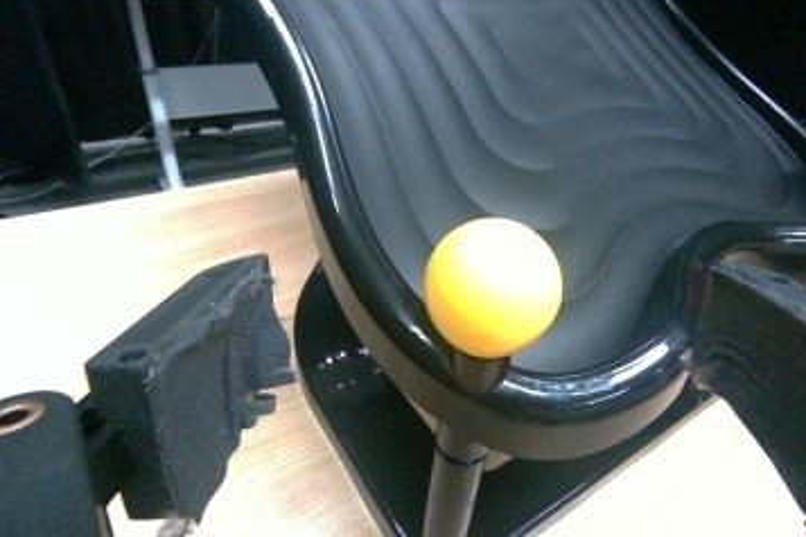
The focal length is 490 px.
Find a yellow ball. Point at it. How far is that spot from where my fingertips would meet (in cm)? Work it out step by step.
Where the fingertips would meet: at (482, 299), depth ≈ 11.4 cm
Yellow ball: at (491, 280), depth ≈ 10.4 cm
Forward = object depth − fingertip depth = 10.4 − 11.4 = -1.0 cm
Right of the fingertips ≈ 0.1 cm
Down from the fingertips ≈ -0.5 cm
Total distance = √(forward² + right² + down²) = √((-1.0)² + 0.1² + (-0.5)²) = 1.1 cm
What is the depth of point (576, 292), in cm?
17.3
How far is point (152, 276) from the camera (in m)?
0.313
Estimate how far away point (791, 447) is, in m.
0.075
